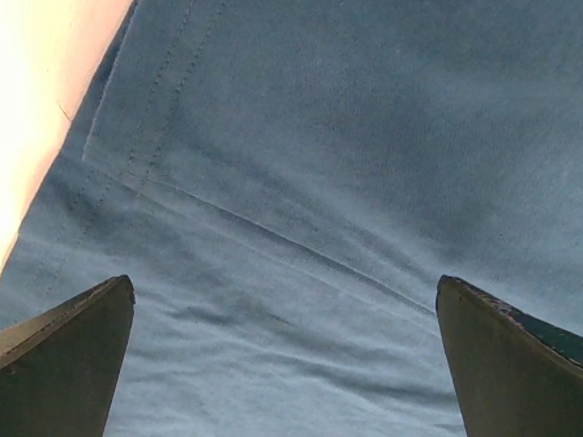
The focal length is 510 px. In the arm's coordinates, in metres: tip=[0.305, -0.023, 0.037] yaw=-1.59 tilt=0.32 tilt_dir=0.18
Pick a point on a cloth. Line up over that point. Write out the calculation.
Cloth: at (390, 142)
Spot straight below the gripper: (289, 238)
Gap right in the picture ≈ 0.029 m
Gap up in the picture ≈ 0.036 m
Picture right, in the arm's axes = (cos(yaw), sin(yaw)) = (cos(-1.59), sin(-1.59)) = (-0.019, -1.000)
Picture up, in the arm's axes = (-sin(yaw), cos(yaw)) = (1.000, -0.019)
Move = gap right × picture right + gap up × picture up = 0.029 × (-0.019, -1.000) + 0.036 × (1.000, -0.019) = (0.035, -0.030) m
New position = tip + move = (0.305, -0.023) + (0.035, -0.030) = (0.340, -0.053) m
Length of the move = √(0.035² + (-0.030)²) = 0.046 m
Lined up before moving (within 0.02 m)? 0.046 ≥ 0.02, so no
